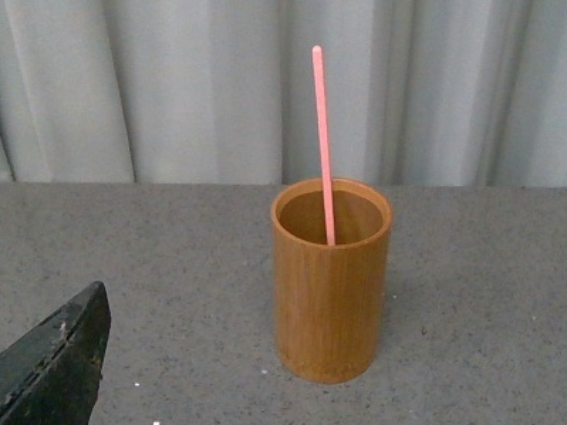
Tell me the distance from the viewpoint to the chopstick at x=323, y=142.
About 40.7 centimeters.
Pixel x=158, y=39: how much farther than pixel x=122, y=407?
About 16.3 centimeters.
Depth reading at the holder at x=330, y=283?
About 36.7 centimeters.
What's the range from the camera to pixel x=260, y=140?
About 62.3 centimeters.
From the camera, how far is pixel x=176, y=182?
About 66.2 centimeters.
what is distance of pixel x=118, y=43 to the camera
About 58.5 centimeters.
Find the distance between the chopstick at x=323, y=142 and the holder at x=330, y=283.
About 10.4 centimeters.
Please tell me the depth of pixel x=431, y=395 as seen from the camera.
About 41.6 centimeters.
